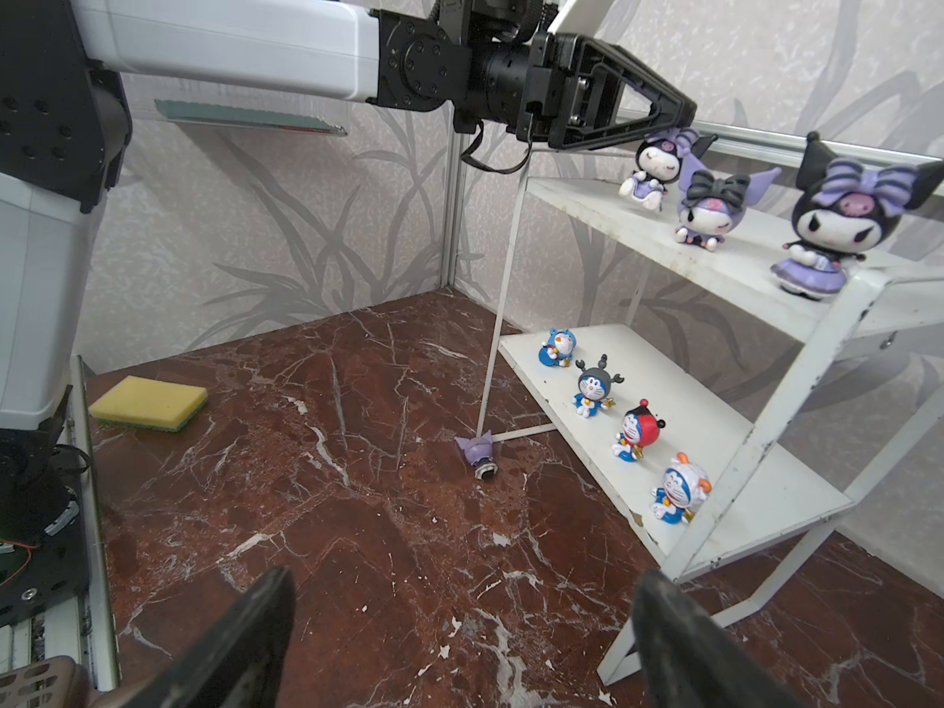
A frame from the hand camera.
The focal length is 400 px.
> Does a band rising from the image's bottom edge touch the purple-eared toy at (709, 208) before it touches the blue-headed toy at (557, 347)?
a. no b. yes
a
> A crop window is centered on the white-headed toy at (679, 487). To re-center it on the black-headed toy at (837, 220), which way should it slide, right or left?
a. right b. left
a
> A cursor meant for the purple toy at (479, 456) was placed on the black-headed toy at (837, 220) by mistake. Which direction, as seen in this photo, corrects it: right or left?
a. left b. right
a
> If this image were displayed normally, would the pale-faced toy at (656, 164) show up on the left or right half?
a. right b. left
a
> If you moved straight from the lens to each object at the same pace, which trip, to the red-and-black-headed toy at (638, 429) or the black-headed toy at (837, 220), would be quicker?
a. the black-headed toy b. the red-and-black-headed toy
a
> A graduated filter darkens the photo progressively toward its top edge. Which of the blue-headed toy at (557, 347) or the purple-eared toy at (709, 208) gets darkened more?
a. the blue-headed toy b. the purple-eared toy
b
